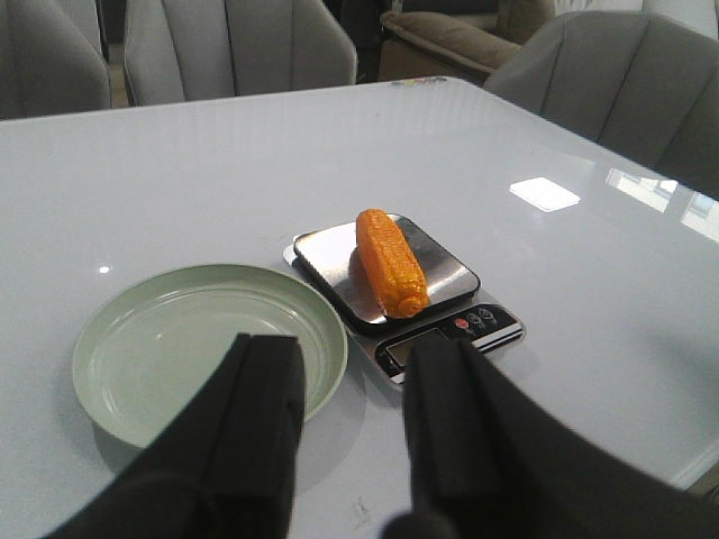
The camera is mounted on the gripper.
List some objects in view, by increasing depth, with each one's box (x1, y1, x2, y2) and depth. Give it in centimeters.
- light green plate: [73, 265, 347, 447]; 42.7 cm
- digital kitchen scale: [284, 214, 525, 389]; 49.4 cm
- gray upholstered chair: [0, 0, 111, 119]; 94.1 cm
- gray upholstered chair: [125, 0, 357, 106]; 110.0 cm
- gray upholstered chair: [484, 11, 719, 199]; 111.2 cm
- brown cushion: [381, 11, 519, 73]; 176.7 cm

